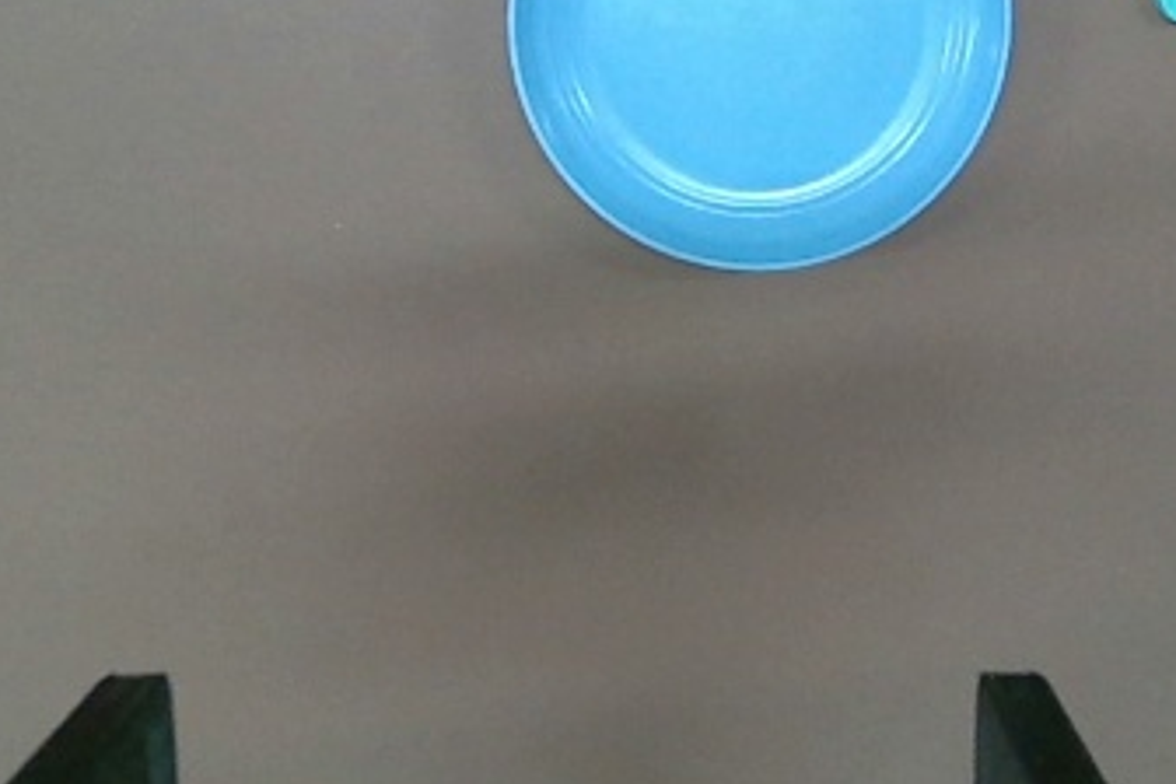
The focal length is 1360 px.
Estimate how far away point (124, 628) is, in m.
0.61
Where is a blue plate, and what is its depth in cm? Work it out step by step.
Pixel: (761, 22)
Edge pixels: (505, 19), (1013, 19)
Apparent span = 1013 - 505 = 508 px
True span: about 19.8 cm
Distance from the camera = focal length * true span / apparent span = 1360 * 19.8 / 508 = 53.0 cm
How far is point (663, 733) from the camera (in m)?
0.61
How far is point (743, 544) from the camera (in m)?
0.60
